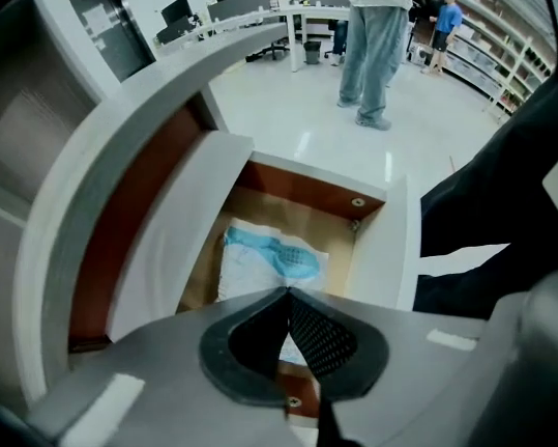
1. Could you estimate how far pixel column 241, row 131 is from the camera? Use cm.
111 cm
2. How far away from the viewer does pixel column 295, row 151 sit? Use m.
0.96 m
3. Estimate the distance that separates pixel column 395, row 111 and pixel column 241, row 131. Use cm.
139 cm
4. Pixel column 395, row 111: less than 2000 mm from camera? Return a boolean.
True
